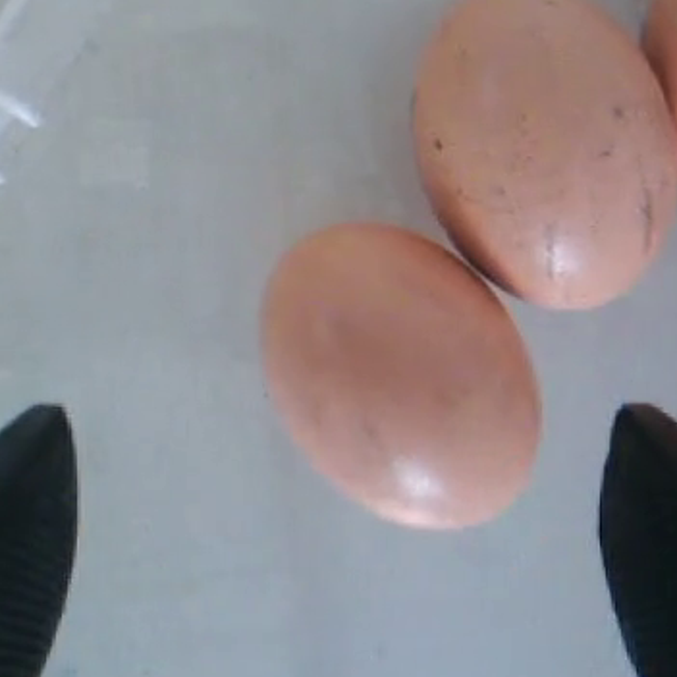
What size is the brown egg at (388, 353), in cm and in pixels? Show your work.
Actual size: about 5.3 cm
Edges: (324, 232), (478, 522)
Size in pixels = sqrt((478 - 324)^2 + (522 - 232)^2) = 328 px
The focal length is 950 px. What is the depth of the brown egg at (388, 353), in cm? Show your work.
Depth = focal length * actual size / size in pixels = 950 * 5.3 / 328 = 15.4 cm
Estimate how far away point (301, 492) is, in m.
0.198
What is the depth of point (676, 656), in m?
0.100
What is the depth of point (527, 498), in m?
0.204
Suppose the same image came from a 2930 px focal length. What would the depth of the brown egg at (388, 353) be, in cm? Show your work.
Depth = focal length * actual size / size in pixels = 2930 * 5.3 / 328 = 47.3 cm
